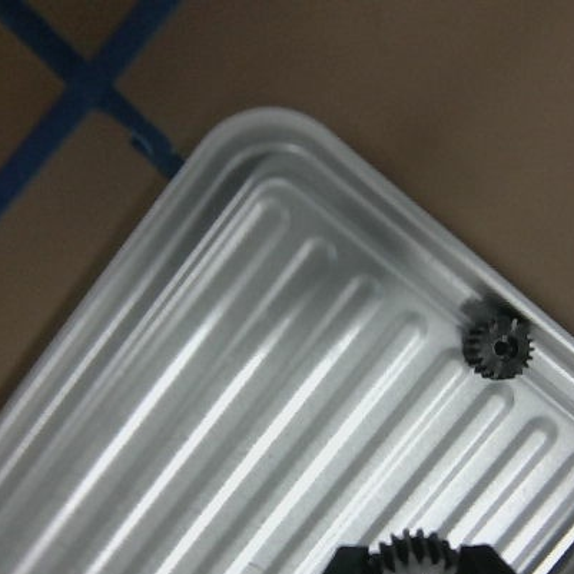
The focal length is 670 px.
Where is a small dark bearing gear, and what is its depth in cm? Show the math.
Location: (498, 347)
Edge pixels: (464, 346), (531, 346)
Span in pixels = 531 − 464 = 67 px
True span ≈ 2.2 cm
Distance = focal length × true span / span in pixels = 670 × 2.2 / 67 = 22.0 cm
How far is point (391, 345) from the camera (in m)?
0.230
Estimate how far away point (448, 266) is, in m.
0.226
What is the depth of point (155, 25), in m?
0.215
